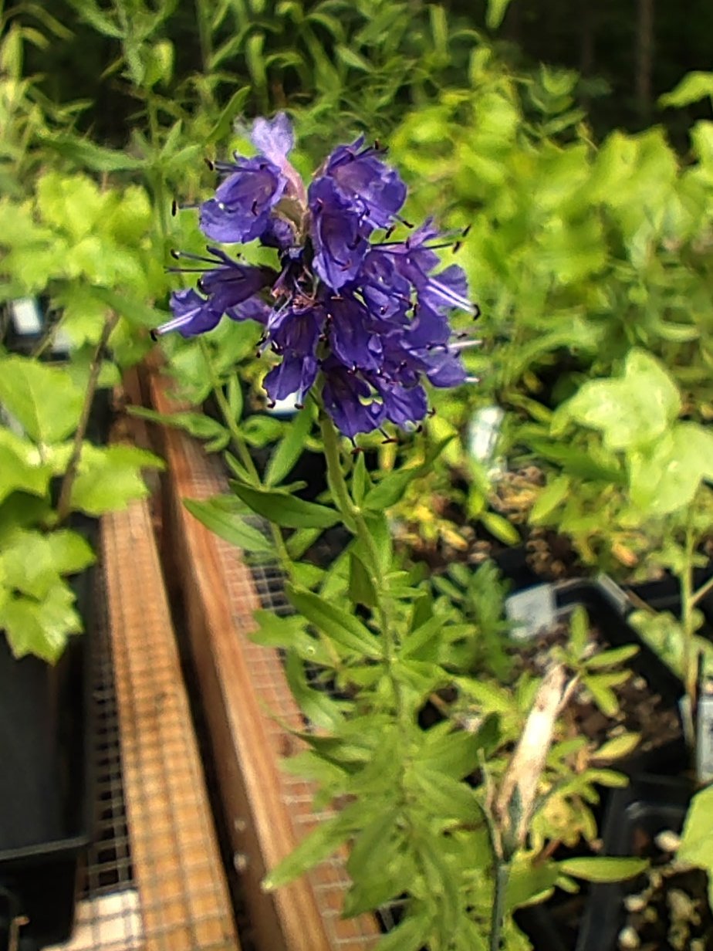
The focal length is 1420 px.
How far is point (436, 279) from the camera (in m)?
0.247
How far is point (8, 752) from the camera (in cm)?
31.3
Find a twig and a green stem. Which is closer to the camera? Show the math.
Twig: pixel (82, 421), depth ≈ 31.8 cm
Green stem: pixel (371, 553), depth ≈ 24.4 cm
Depths: 24.4 < 31.8
Answer: green stem
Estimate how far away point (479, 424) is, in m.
0.368
